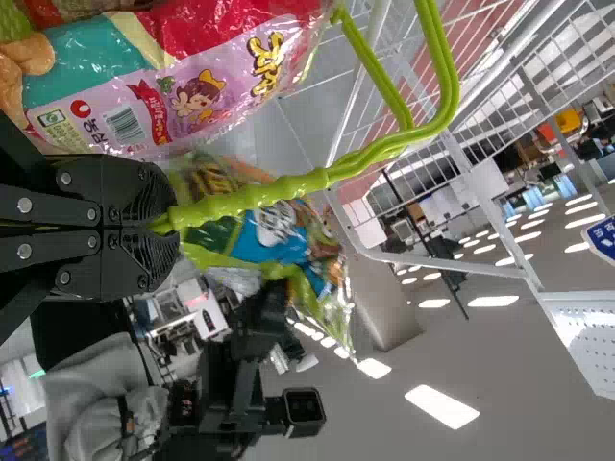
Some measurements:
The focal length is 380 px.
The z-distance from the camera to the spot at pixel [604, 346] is 537 millimeters.
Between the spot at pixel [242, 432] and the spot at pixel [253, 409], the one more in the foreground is the spot at pixel [253, 409].
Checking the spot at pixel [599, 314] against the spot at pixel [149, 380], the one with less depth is the spot at pixel [599, 314].
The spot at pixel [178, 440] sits 390 millimeters from the camera.
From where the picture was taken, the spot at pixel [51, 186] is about 121 millimeters away.
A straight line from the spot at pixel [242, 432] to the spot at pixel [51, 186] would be 363 millimeters long.
